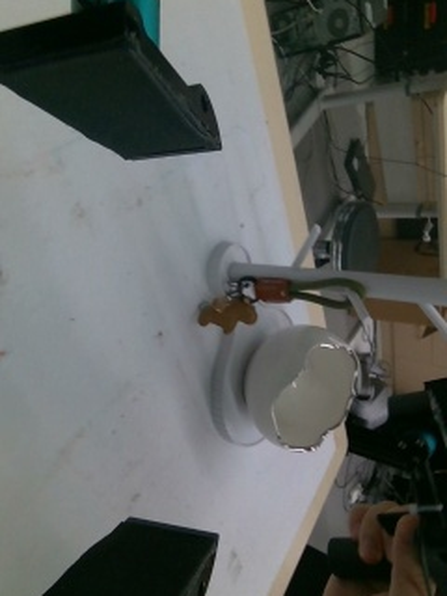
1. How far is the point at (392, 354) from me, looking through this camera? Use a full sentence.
The camera sees the point at (392, 354) at a depth of 3.22 metres.
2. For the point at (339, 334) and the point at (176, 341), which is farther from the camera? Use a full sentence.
Comparing the point at (339, 334) with the point at (176, 341), the object at greater depth is the point at (339, 334).
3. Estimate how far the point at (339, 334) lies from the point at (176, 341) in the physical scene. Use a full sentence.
The actual distance between the point at (176, 341) and the point at (339, 334) is close to 2.28 metres.
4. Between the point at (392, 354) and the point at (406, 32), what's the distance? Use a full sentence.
A straight line from the point at (392, 354) to the point at (406, 32) would be 2.21 metres long.
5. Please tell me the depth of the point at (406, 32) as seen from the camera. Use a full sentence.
Measured from the camera, the point at (406, 32) is 2.31 metres away.
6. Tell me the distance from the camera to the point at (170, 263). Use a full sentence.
The estimated depth of the point at (170, 263) from the camera is 0.36 metres.
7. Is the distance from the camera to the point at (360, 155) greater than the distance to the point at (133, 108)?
yes
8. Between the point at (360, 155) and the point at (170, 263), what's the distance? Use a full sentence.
The distance of the point at (360, 155) from the point at (170, 263) is about 2.24 metres.
